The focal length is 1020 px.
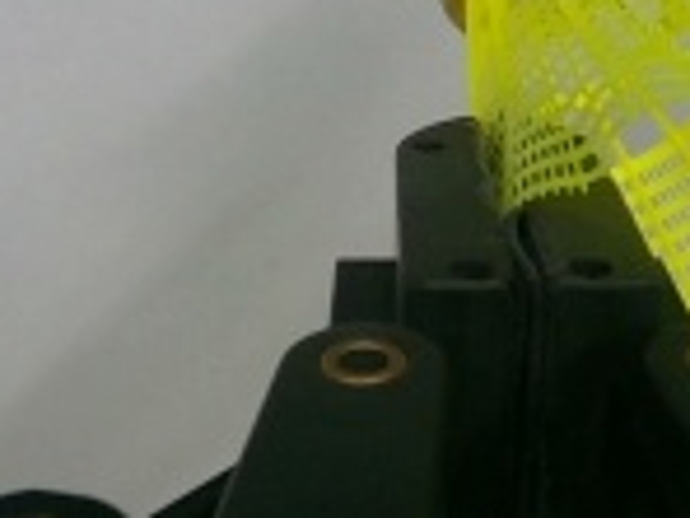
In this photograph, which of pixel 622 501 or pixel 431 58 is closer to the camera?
pixel 622 501

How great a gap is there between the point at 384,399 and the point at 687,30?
53 millimetres

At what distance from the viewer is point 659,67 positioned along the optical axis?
10.0cm

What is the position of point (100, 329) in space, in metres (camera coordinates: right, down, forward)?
(-0.045, 0.013, 0.192)

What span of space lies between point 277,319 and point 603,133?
0.334 feet

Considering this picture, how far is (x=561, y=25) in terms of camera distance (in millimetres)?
100

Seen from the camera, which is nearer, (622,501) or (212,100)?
(622,501)

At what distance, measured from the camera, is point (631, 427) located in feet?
0.268

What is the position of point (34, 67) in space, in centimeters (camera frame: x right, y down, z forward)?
(-6.2, -3.9, 20.8)

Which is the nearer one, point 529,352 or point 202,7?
point 529,352

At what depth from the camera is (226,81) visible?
0.684 feet

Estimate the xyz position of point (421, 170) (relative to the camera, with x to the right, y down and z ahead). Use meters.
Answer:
(0.008, -0.010, 0.108)

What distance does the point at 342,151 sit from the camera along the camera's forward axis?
20.5 cm

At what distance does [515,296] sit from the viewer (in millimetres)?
87

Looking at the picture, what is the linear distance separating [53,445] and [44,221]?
43 mm

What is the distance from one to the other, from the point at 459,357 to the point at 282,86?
0.132 meters

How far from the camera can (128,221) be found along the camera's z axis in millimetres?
199

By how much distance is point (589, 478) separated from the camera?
0.087 m

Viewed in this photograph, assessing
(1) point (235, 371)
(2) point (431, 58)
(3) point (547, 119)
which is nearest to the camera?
(3) point (547, 119)

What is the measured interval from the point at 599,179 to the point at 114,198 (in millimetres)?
118

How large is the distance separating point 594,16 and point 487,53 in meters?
0.014

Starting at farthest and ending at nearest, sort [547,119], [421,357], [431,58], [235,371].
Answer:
[431,58] → [235,371] → [547,119] → [421,357]

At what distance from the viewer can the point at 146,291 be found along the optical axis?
0.194 meters
